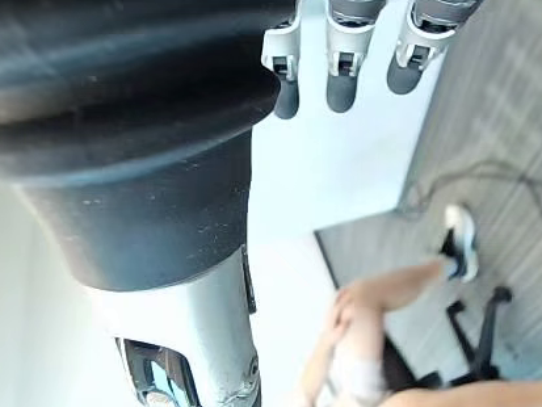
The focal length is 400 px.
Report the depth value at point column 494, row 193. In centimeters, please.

approx. 105.9 cm

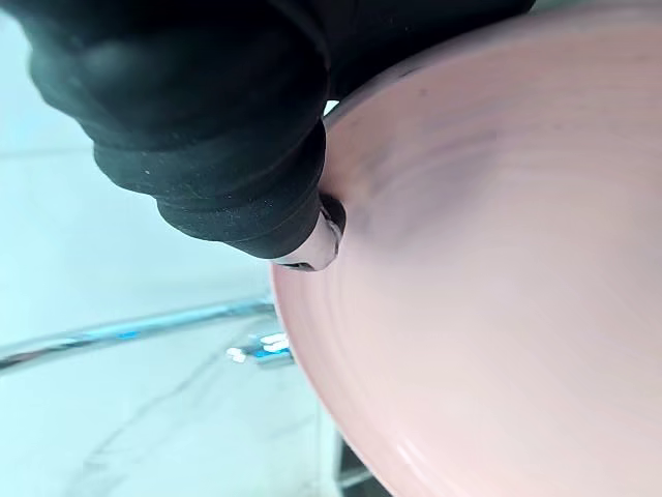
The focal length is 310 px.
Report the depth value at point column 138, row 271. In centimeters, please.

approx. 31.2 cm

